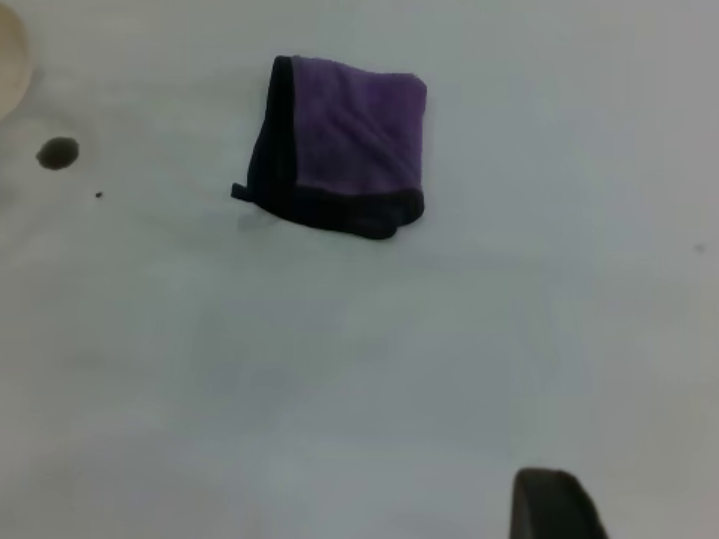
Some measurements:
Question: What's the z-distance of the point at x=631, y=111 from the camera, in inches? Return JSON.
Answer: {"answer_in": 24.8}

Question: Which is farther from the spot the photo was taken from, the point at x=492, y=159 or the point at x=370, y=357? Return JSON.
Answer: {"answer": "point at x=492, y=159"}

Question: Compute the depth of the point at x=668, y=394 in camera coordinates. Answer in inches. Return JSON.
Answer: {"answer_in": 20.5}

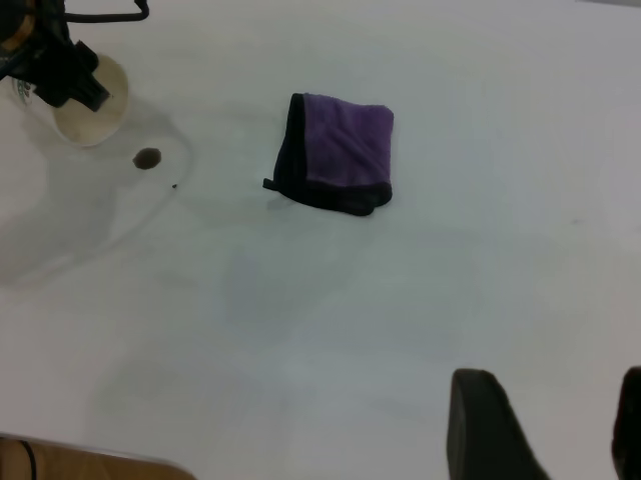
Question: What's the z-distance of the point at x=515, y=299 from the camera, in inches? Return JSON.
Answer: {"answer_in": 20.5}

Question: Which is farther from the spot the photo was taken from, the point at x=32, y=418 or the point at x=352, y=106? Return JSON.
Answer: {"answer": "point at x=352, y=106"}

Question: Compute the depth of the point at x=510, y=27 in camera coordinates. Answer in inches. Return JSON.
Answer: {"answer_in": 27.4}

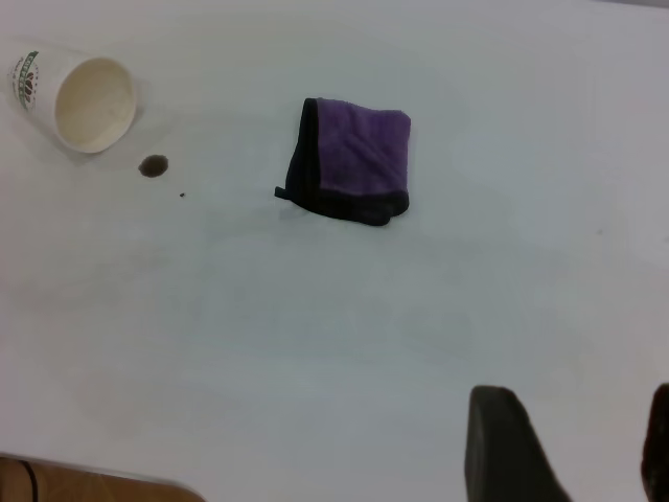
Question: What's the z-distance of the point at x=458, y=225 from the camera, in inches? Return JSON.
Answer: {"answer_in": 22.2}

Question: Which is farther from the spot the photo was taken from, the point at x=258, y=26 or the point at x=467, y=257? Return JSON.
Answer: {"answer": "point at x=258, y=26"}

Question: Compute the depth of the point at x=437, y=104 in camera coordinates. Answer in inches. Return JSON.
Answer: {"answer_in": 25.2}

